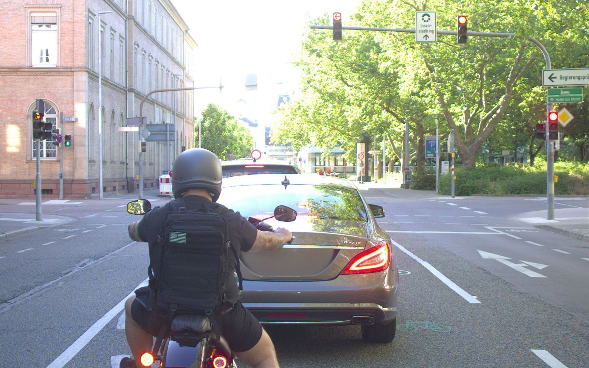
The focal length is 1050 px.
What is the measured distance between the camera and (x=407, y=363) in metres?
8.14

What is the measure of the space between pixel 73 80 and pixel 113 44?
6.00 m

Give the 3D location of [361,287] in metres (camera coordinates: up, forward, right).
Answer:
(-0.80, 7.93, 0.52)

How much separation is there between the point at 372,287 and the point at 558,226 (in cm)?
1974

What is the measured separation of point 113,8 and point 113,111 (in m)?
5.18

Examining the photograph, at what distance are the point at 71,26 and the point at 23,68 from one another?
115 inches

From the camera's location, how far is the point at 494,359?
842 cm

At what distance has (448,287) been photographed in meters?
13.4

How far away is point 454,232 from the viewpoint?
24.8 meters

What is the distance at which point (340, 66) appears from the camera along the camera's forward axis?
2944 inches

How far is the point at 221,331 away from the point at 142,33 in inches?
2247

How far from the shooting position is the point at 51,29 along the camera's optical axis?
48.5 m

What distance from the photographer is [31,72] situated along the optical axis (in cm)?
4827

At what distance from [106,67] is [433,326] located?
4315 centimetres

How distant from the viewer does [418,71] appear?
5736cm

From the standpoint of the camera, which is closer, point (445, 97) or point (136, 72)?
point (445, 97)

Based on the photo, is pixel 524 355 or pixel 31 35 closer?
pixel 524 355

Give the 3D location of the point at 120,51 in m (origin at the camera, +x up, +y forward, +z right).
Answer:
(6.74, 55.20, -9.04)

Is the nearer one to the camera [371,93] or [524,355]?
[524,355]

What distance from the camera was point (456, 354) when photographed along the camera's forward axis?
8.61 m

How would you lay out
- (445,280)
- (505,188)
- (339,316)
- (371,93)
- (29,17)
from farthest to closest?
(371,93) > (505,188) > (29,17) > (445,280) > (339,316)

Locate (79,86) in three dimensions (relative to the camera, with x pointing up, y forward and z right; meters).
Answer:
(4.27, 48.35, -9.79)

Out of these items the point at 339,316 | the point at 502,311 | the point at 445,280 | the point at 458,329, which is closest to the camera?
the point at 339,316
